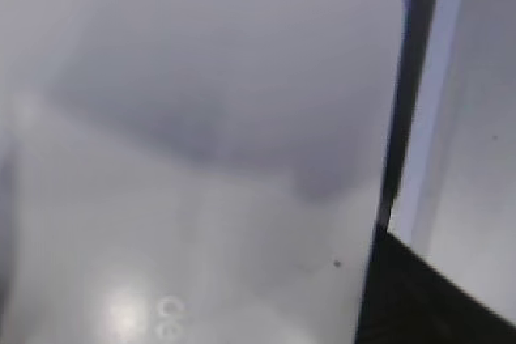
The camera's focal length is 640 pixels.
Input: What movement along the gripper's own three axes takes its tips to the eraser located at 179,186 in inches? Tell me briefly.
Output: It needs 0.1 inches right, 1.0 inches up and 0.6 inches back.
